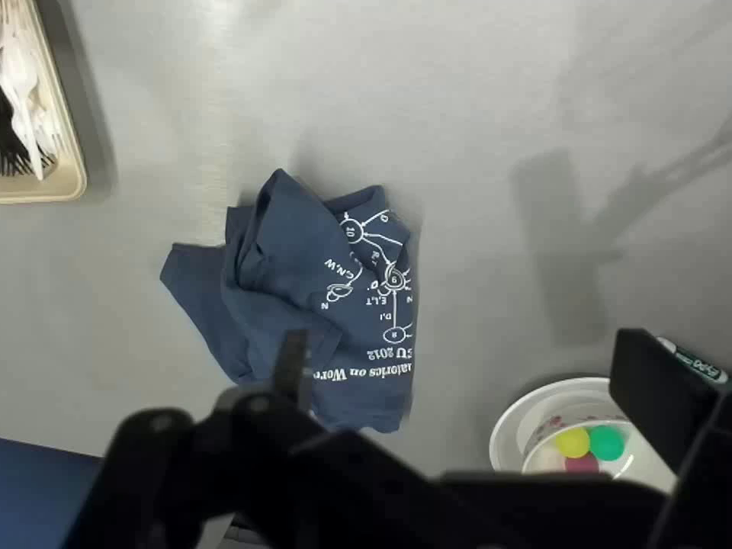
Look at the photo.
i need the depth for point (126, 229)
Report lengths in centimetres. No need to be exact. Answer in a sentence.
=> Seen from the camera, point (126, 229) lies at a depth of 65 centimetres.
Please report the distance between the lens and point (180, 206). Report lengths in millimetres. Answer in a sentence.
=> Relative to the camera, point (180, 206) sits at a depth of 624 millimetres.
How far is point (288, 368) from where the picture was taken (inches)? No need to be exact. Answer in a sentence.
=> The distance from the camera to point (288, 368) is 5 inches.
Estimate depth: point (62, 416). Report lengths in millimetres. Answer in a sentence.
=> Point (62, 416) has a depth from the camera of 797 millimetres.
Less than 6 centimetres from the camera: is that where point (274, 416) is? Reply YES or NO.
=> NO
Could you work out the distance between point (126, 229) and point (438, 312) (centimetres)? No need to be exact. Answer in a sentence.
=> A string stretched from point (126, 229) to point (438, 312) would measure 38 centimetres.
